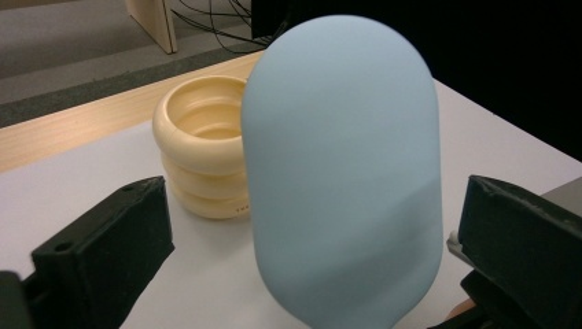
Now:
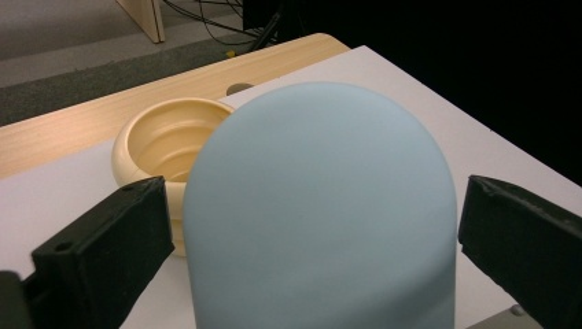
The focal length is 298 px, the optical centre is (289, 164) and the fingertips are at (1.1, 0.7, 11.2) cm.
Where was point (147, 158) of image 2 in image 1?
[185, 126]
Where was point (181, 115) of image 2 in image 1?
[209, 93]
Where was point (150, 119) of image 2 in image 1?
[183, 95]
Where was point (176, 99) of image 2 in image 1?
[204, 76]
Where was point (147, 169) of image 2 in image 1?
[187, 132]
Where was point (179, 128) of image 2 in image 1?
[208, 104]
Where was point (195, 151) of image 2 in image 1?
[225, 126]
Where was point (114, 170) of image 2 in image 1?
[156, 137]
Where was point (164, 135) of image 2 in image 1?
[196, 109]
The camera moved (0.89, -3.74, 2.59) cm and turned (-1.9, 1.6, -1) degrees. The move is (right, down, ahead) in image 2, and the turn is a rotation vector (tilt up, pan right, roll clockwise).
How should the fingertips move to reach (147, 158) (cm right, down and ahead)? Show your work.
Same point in image 1: (185, 126)
Lens distortion: small
Corrected for the turn = (185, 126) rotated by (1.9, -1.6, 1) degrees = (176, 114)
Shift in y = 114 - 158 = -44 px
Pixels from centre = 114 - 164 = -50 px
Depth = (focal length * move down - pixels from centre * move ahead) / shift = (298 * (-3.74) - (-50) * 2.59) / (-44) = (-1114.52 - (-129.5)) / (-44) = -985.02 / (-44) = 22.4 cm
Right of the camera = (x - centre x) * depth / focal length = (147 - 289) * 22.4 / 298 = -10.7 cm
Down from the camera = (y - centre y) * depth / focal length = (158 - 164) * 22.4 / 298 = -0.5 cm
Offset = (right, down, depth) - fingertips = (-10.7, -0.5, 22.4) - (1.1, 0.7, 11.2) = (-11.8, -1.2, 11.2) cm
If I closed now, would that point be between the fingertips? no
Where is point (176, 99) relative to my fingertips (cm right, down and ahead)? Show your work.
Same point in image 1: (204, 76)
Lens distortion: small
Corrected for the turn = (204, 76) rotated by (1.9, -1.6, 1) degrees = (196, 63)
Shift in y = 63 - 99 = -36 px
Pixels from centre = 63 - 164 = -101 px
Depth = (focal length * move down - pixels from centre * move ahead) / shift = (298 * (-3.74) - (-101) * 2.59) / (-36) = (-1114.52 - (-261.59)) / (-36) = -852.93 / (-36) = 23.7 cm
Right of the camera = (x - centre x) * depth / focal length = (176 - 289) * 23.7 / 298 = -9.0 cm
Down from the camera = (y - centre y) * depth / focal length = (99 - 164) * 23.7 / 298 = -5.2 cm
Offset = (right, down, depth) - fingertips = (-9.0, -5.2, 23.7) - (1.1, 0.7, 11.2) = (-10.1, -5.9, 12.5) cm
If I closed now, would that point be between the fingertips? no
